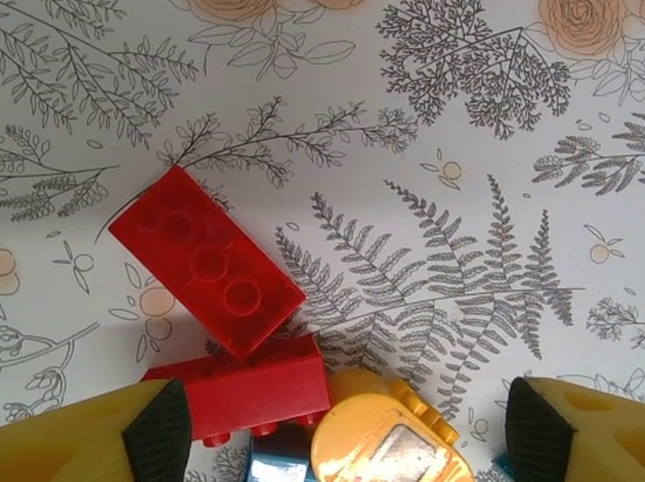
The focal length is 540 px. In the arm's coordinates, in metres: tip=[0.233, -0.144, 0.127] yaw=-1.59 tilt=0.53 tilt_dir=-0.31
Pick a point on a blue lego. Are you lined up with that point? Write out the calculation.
Blue lego: pixel (279, 475)
Going straight down, the gripper lands at: (296, 313)
Error right in the picture ≈ -0.008 m
Error up in the picture ≈ -0.049 m
Picture right, in the arm's axes = (cos(yaw), sin(yaw)) = (cos(-1.59), sin(-1.59)) = (-0.019, -1.000)
Picture up, in the arm's axes = (-sin(yaw), cos(yaw)) = (1.000, -0.019)
Move = error right × picture right + error up × picture up = -0.008 × (-0.019, -1.000) + (-0.049) × (1.000, -0.019) = (-0.049, 0.009) m
Target = tip + move = (0.233, -0.144) + (-0.049, 0.009) = (0.184, -0.135) m
Length of the move = √((-0.049)² + 0.009²) = 0.050 m
Lined up (within 0.02 m)? 0.050 ≥ 0.02, so no
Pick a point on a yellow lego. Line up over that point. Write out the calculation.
Yellow lego: pixel (385, 460)
Going straight down, the gripper lands at: (296, 313)
Error right in the picture ≈ 0.027 m
Error up in the picture ≈ -0.046 m
Picture right, in the arm's axes = (cos(yaw), sin(yaw)) = (cos(-1.59), sin(-1.59)) = (-0.019, -1.000)
Picture up, in the arm's axes = (-sin(yaw), cos(yaw)) = (1.000, -0.019)
Move = error right × picture right + error up × picture up = 0.027 × (-0.019, -1.000) + (-0.046) × (1.000, -0.019) = (-0.047, -0.026) m
Target = tip + move = (0.233, -0.144) + (-0.047, -0.026) = (0.186, -0.170) m
Length of the move = √((-0.047)² + (-0.026)²) = 0.054 m
Lined up to begin with (within 0.02 m)? 0.054 ≥ 0.02, so no
